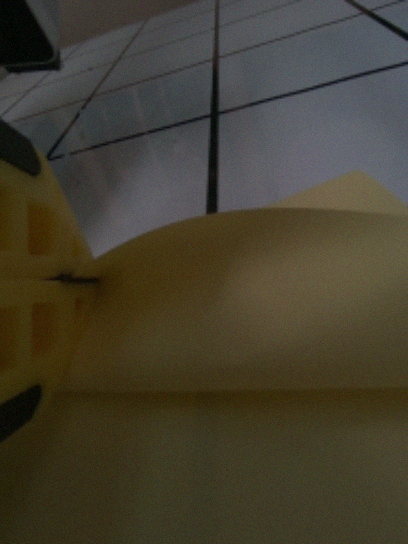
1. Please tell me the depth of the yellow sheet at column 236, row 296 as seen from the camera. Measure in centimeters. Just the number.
8.1
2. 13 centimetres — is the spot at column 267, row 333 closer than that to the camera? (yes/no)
yes
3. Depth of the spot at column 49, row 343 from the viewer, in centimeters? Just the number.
7.0
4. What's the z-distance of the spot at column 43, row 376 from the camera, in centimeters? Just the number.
6.5
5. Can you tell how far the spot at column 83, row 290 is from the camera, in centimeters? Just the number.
8.3
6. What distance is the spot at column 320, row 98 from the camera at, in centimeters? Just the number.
14.8
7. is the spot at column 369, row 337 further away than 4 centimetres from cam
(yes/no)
yes
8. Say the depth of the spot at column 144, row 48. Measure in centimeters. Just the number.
33.4
